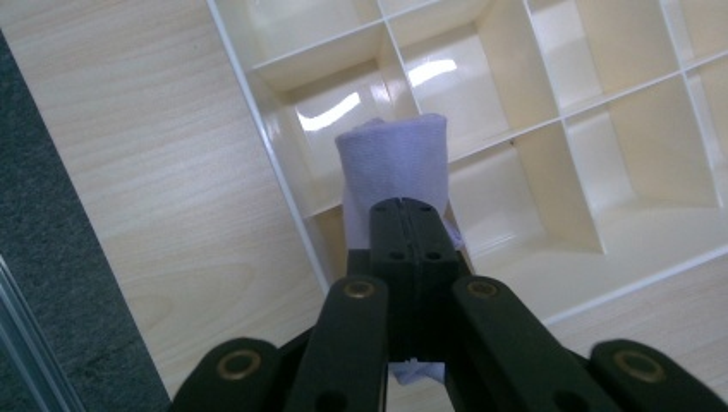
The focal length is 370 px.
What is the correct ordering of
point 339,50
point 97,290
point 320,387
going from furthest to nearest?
point 97,290 > point 339,50 > point 320,387

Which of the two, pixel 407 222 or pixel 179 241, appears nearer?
pixel 407 222

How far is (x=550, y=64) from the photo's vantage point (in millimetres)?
204

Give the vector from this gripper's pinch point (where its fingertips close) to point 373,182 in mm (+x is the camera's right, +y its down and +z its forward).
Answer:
(-7, -15, 2)

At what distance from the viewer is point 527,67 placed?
0.551 feet

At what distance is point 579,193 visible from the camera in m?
0.164

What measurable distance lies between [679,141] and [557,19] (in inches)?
3.45

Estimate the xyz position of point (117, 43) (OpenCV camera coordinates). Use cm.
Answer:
(-12.6, -8.3, 18.9)

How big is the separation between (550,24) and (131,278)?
10.49 inches

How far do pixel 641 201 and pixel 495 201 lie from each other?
3.18 inches

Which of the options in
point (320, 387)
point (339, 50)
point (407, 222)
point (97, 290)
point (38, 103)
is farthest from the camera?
point (97, 290)

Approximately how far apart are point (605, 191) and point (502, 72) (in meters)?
0.092

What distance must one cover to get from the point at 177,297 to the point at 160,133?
0.089 m

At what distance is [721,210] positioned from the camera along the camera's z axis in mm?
164

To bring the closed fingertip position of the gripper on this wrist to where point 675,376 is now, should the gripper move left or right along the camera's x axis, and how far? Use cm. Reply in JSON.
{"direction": "right", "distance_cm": 3.4}

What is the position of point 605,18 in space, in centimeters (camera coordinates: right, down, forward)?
(12.2, -9.6, 18.7)

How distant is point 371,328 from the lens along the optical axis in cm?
6.1

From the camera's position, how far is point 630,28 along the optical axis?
0.176 metres

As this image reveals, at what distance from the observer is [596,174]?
21.0 cm

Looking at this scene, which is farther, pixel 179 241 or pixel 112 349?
pixel 112 349

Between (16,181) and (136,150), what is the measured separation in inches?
34.63

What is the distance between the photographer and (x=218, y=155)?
19.7cm

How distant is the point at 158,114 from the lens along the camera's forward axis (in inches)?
7.61

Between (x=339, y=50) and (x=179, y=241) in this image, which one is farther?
(x=179, y=241)

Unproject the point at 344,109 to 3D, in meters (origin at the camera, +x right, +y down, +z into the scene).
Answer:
(-0.011, -0.052, 0.197)

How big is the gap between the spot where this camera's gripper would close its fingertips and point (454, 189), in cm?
10.1

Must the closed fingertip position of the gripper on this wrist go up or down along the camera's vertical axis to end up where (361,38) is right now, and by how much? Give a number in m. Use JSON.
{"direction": "up", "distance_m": 0.080}
